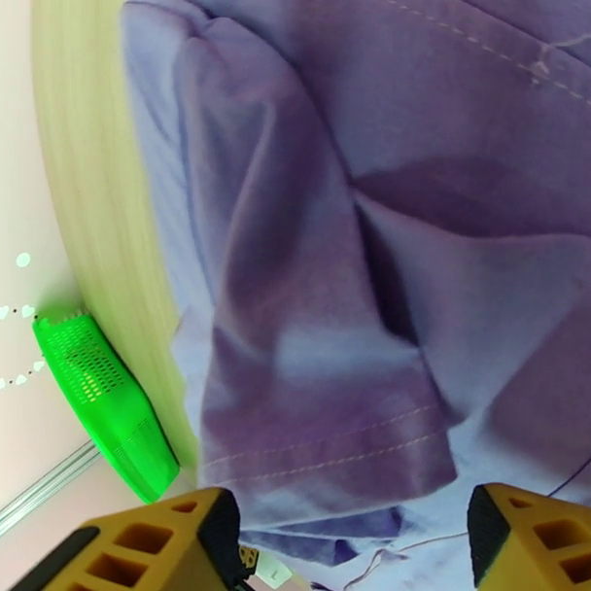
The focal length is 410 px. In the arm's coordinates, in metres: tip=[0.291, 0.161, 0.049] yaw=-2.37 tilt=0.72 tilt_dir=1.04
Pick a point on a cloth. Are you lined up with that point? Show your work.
Cloth: pixel (437, 223)
Going straight down, the gripper lands at: (371, 494)
Offset right in the image ≈ -0.009 m (measured in the arm's xy plane; from this camera angle, the point appears right of the landing spot)
Offset up in the image ≈ 0.056 m
Image right, in the arm's axes = (cos(yaw), sin(yaw)) = (cos(-2.37), sin(-2.37)) = (-0.717, -0.697)
Image up, in the arm's axes = (-sin(yaw), cos(yaw)) = (0.697, -0.717)
Move = offset right × image right + offset up × image up = -0.009 × (-0.717, -0.697) + 0.056 × (0.697, -0.717) = (0.045, -0.034) m
New position = tip + move = (0.291, 0.161) + (0.045, -0.034) = (0.336, 0.127) m
Length of the move = √(0.045² + (-0.034)²) = 0.056 m
Lined up (within 0.02 m)? 0.056 ≥ 0.02, so no
